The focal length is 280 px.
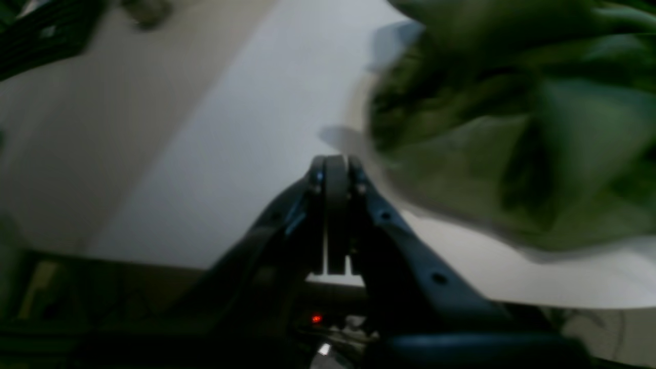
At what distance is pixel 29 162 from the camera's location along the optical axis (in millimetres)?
403

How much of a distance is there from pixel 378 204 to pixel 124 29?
587mm

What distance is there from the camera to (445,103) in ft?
0.721

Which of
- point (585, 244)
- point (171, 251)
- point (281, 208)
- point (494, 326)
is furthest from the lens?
point (171, 251)

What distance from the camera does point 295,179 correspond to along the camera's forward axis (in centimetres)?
24.9

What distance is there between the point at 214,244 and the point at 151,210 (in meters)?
0.096

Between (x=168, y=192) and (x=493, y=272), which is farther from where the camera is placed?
(x=168, y=192)

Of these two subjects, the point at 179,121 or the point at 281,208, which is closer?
the point at 281,208

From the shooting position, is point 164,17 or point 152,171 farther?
point 164,17

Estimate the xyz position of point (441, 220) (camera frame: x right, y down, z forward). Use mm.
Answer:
(77, 24, 198)

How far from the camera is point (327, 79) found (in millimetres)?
278

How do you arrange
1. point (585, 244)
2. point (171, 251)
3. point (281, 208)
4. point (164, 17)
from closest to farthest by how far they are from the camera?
point (281, 208), point (585, 244), point (171, 251), point (164, 17)

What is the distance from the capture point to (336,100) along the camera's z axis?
265mm

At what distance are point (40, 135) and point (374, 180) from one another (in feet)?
1.739

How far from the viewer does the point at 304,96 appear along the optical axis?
0.917ft

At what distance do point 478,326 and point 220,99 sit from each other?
335 mm

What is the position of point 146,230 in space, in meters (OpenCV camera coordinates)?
(-0.191, 0.044, 0.283)

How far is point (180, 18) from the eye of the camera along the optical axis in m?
0.415

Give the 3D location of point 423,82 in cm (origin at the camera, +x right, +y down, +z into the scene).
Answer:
(7.2, -8.4, 22.2)

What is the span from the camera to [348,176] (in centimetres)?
10.7

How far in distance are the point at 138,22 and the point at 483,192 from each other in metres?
0.552

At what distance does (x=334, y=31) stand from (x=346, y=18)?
2.0 centimetres

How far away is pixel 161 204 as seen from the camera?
289 millimetres
